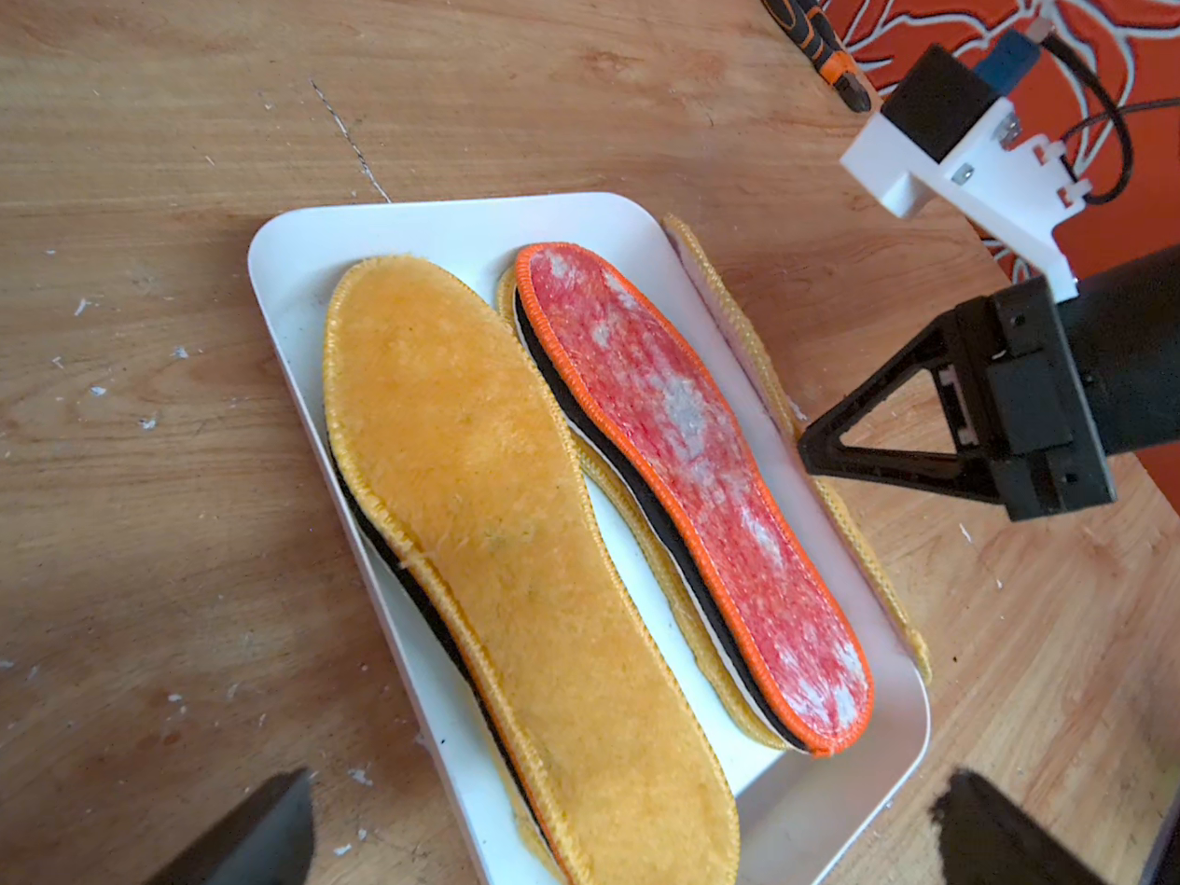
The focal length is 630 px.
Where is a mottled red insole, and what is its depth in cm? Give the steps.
Position in the image: (641, 384)
Opposite edges: (551, 244), (860, 731)
Apparent span = √((860 - 551)² + (731 - 244)²) = 577 px
True span ≈ 23.7 cm
Distance = focal length × true span / apparent span = 630 × 23.7 / 577 = 25.9 cm
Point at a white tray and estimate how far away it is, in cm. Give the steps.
Position in the image: (809, 804)
Opposite edges: (396, 655), (812, 487)
Apparent span = √((812 - 396)² + (655 - 487)²) = 449 px
True span ≈ 18.7 cm
Distance = focal length × true span / apparent span = 630 × 18.7 / 449 = 26.2 cm
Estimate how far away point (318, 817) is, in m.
0.183
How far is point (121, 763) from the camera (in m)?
0.169
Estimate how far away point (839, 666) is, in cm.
26.0
